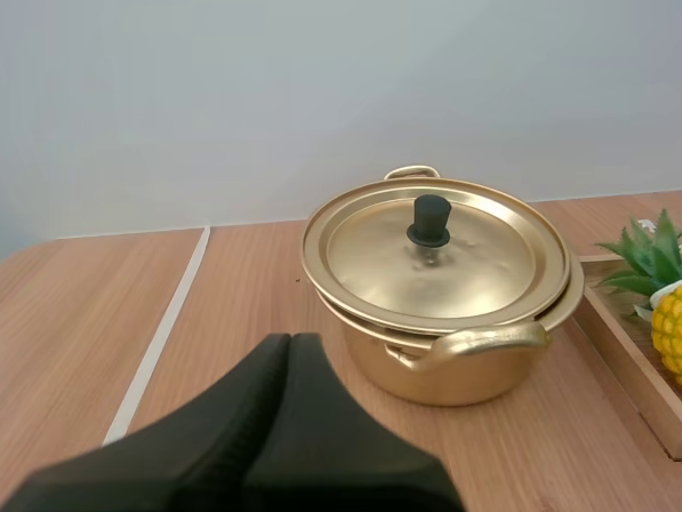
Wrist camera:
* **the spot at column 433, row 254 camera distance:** 27.7 centimeters
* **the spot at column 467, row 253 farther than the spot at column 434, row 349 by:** 5.7 centimeters
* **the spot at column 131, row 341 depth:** 34.8 centimeters
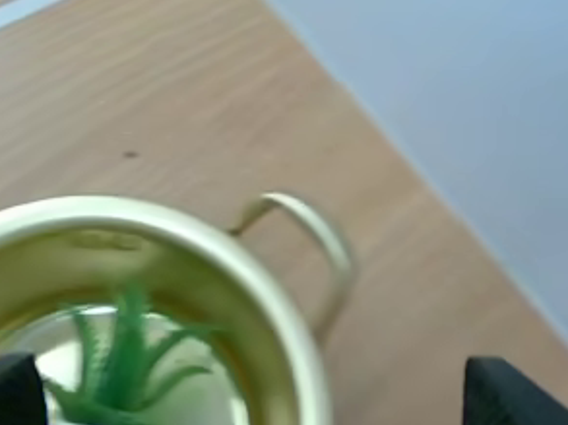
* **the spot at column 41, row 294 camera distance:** 32.3 centimeters
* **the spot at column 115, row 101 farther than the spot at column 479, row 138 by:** 6.7 centimeters
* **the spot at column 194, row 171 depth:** 38.7 centimeters
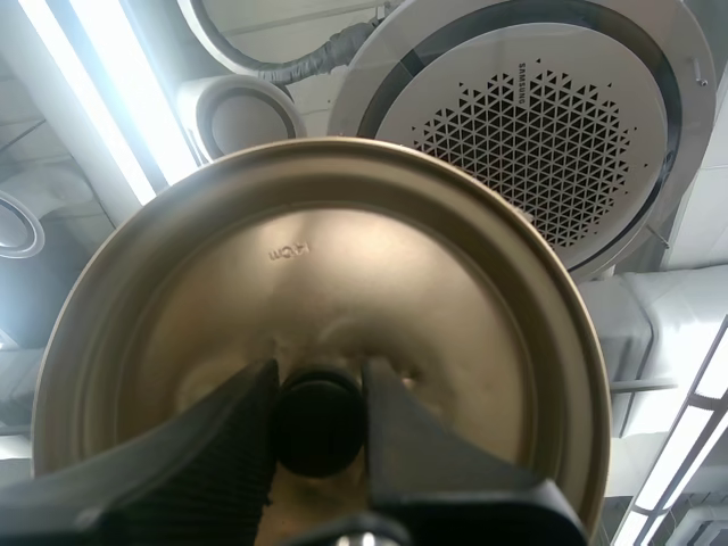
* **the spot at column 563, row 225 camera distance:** 132.6 centimeters
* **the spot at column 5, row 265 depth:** 196.7 centimeters
